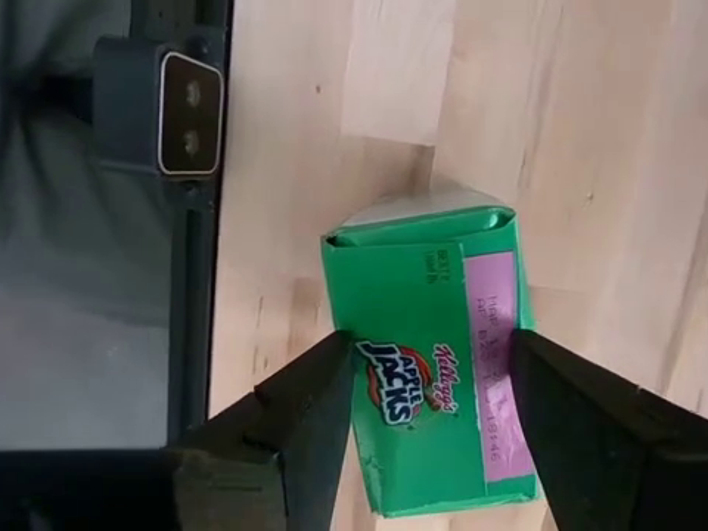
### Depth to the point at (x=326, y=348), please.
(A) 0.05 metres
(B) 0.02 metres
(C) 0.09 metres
C

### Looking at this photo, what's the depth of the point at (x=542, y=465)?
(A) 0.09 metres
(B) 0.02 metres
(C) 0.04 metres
A

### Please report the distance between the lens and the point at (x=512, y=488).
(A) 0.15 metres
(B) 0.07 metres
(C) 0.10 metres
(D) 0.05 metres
C

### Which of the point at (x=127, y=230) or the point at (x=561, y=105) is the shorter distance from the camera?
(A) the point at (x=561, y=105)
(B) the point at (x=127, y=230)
A

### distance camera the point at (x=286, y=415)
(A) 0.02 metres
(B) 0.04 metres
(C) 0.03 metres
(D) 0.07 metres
D

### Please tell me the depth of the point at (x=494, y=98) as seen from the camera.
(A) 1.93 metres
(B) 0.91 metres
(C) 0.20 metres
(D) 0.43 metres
C

